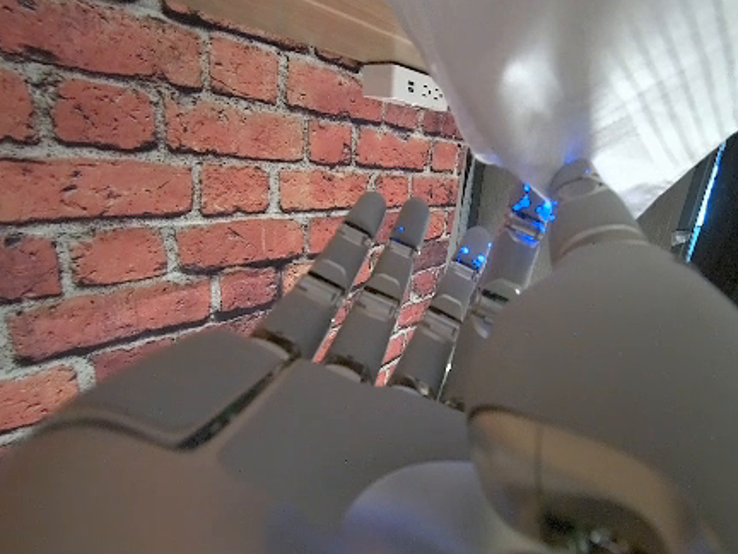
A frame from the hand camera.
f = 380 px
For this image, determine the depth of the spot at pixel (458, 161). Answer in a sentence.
The camera is separated from the spot at pixel (458, 161) by 34.6 inches.

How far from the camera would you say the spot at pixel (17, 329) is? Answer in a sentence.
The spot at pixel (17, 329) sits 17.9 inches from the camera.

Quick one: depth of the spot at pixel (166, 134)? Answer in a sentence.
Along the camera's viewing axis, the spot at pixel (166, 134) is 19.5 inches out.

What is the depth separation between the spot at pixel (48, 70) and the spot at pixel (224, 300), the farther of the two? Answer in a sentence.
The offset in depth of the spot at pixel (224, 300) relative to the spot at pixel (48, 70) is 6.5 inches.

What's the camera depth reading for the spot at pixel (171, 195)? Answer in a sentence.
The spot at pixel (171, 195) has a depth from the camera of 20.3 inches.

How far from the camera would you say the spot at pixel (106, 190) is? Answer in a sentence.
From the look of it, the spot at pixel (106, 190) is 18.6 inches from the camera.

